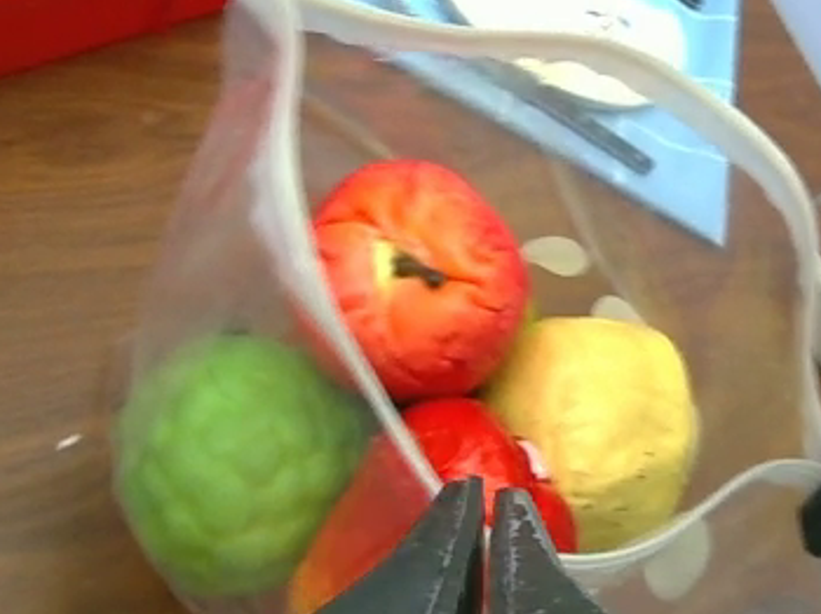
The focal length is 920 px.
> Compute the distance along the gripper's forward axis from the finger tips to the yellow fruit at (594, 387).
Approx. 9.4 cm
> Compute the distance along the gripper's forward axis from the finger tips to the food at (238, 444).
Approx. 6.2 cm
> To get my fingers lined up with the yellow fruit at (594, 387), which way and how far do I move sideways?
Right by 2.6 cm
> Give the horizontal offset in the image from the fingertips to the food at (238, 444).
Left by 6.9 cm
